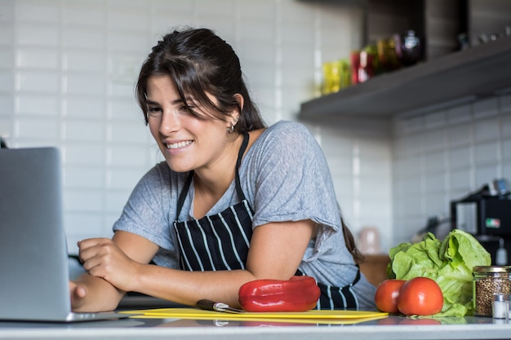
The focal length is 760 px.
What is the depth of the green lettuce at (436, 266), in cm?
136.1
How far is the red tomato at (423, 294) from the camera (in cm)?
124.1
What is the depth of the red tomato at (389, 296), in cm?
130.5
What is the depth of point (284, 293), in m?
1.240
